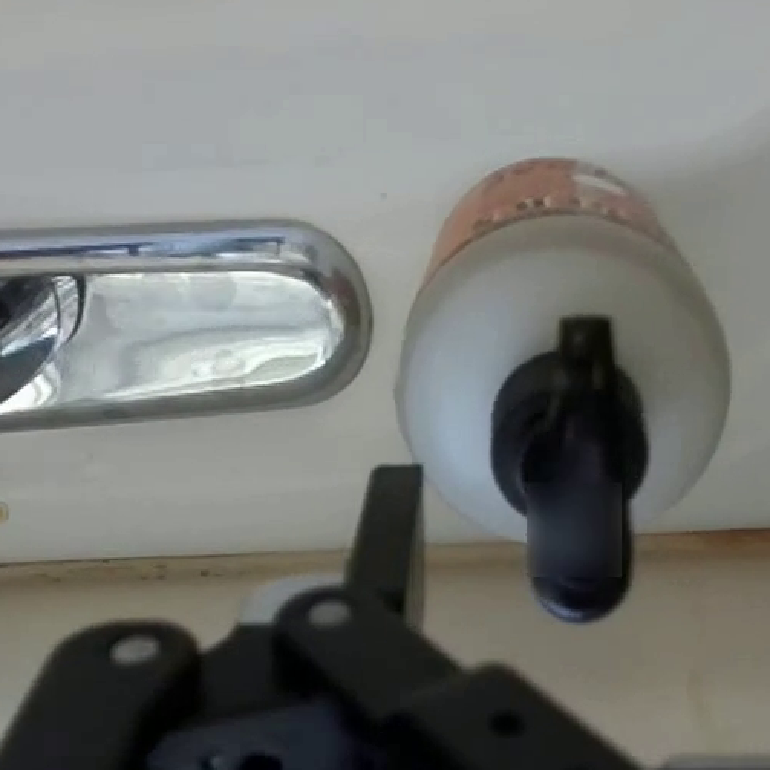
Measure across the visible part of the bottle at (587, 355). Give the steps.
Real size ≈ 6.2 cm
Edges: (440, 493), (686, 264)
Apparent size = sqrt((686 - 440)^2 + (493 - 264)^2) = 336 px
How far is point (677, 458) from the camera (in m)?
0.202
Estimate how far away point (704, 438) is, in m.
0.206
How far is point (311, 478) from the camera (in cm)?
34.6
